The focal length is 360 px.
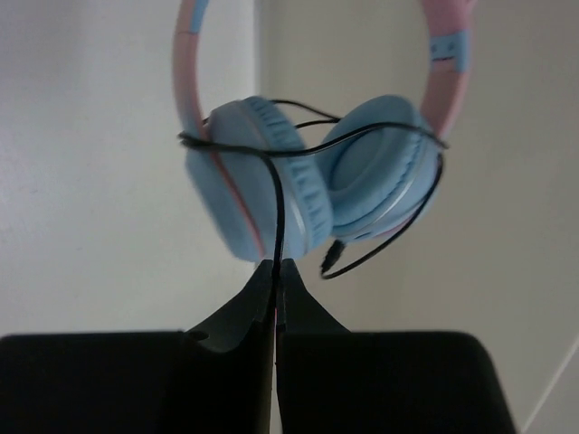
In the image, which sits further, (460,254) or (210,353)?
(460,254)

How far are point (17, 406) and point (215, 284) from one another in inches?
26.43

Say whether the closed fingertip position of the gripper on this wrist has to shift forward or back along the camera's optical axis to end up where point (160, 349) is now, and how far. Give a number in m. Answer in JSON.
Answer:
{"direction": "back", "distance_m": 0.116}

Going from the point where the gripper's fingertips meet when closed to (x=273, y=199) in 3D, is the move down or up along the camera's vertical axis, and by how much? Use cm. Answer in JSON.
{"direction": "up", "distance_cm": 2.9}

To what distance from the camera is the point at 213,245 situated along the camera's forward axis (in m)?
0.637

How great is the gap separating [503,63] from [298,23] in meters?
0.289

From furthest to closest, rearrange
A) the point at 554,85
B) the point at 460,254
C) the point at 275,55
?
1. the point at 275,55
2. the point at 460,254
3. the point at 554,85

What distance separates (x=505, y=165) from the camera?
0.447m

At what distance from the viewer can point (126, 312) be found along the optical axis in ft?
1.693

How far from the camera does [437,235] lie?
0.537 meters

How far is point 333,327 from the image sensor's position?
77 mm

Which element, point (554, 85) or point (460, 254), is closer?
point (554, 85)

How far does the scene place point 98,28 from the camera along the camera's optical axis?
36.3cm

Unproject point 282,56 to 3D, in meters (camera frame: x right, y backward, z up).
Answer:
(-0.014, -0.572, 0.262)

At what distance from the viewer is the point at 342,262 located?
66.7 centimetres

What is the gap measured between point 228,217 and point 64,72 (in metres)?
0.296

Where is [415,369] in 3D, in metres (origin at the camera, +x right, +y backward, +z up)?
(0.011, -0.031, -0.013)

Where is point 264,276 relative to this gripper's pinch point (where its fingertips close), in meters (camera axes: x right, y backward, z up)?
(-0.004, 0.030, 0.000)

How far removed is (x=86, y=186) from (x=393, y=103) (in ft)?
1.170

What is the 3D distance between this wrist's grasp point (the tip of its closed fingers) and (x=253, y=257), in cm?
3.9

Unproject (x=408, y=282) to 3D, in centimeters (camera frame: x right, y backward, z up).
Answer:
(19.7, -59.9, -10.6)

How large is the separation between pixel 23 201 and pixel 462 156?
0.516m

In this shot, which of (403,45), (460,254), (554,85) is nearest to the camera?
(554,85)

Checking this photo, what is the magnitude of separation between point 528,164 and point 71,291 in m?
0.581

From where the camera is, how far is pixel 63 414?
0.096ft

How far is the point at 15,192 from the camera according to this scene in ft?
1.144
